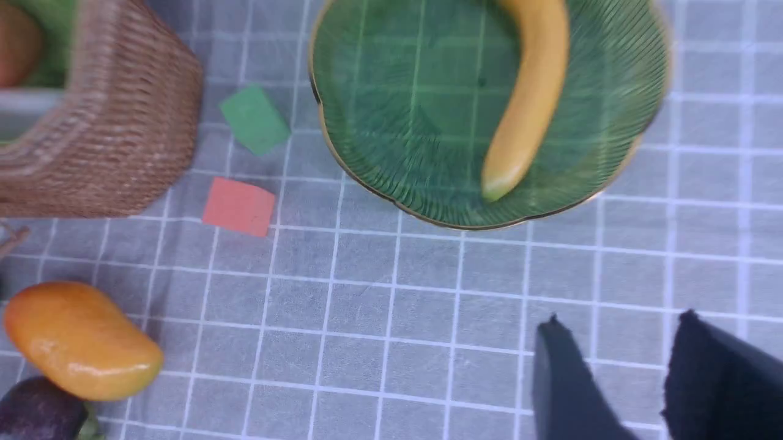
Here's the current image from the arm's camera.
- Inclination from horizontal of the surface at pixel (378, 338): 0 degrees
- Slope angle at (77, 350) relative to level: 19 degrees
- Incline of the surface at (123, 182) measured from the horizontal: 87 degrees
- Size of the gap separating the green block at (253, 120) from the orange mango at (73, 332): 15.0 centimeters
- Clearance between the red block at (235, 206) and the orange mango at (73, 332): 8.9 centimeters
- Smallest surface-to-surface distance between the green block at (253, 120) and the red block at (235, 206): 3.0 centimeters
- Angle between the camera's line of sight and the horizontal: 74 degrees
